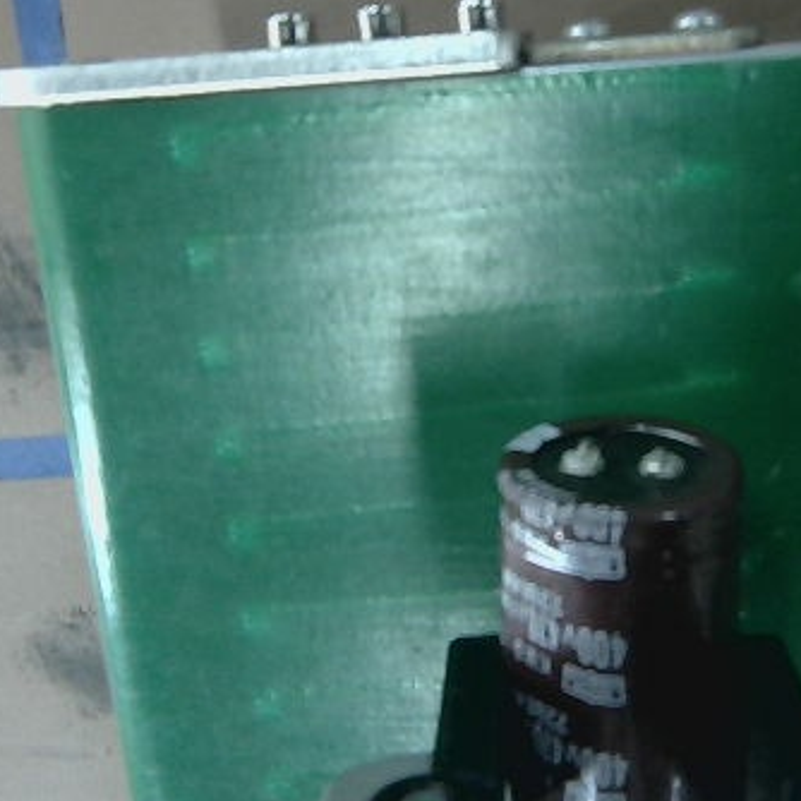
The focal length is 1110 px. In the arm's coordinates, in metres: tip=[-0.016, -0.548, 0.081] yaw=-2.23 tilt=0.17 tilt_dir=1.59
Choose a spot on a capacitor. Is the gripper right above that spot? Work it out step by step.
Capacitor: pixel (619, 507)
Spot straight below the gripper: (612, 706)
Error right in the image: about 0.003 m
Error up in the image: about 0.040 m
Image right, in the arm's axes = (cos(yaw), sin(yaw)) = (cos(-2.23), sin(-2.23)) = (-0.612, -0.790)
Image up, in the arm's axes = (-sin(yaw), cos(yaw)) = (0.790, -0.612)
Move = error right * image right + error up * image up = 0.003 * (-0.612, -0.790) + 0.040 * (0.790, -0.612) = (0.030, -0.027) m
New position = tip + move = (-0.016, -0.548) + (0.030, -0.027) = (0.014, -0.575) m
Length of the move = sqrt(0.030^2 + (-0.027)^2) = 0.040 m
Lined up (within 0.02 m)? 0.040 >= 0.02, so no
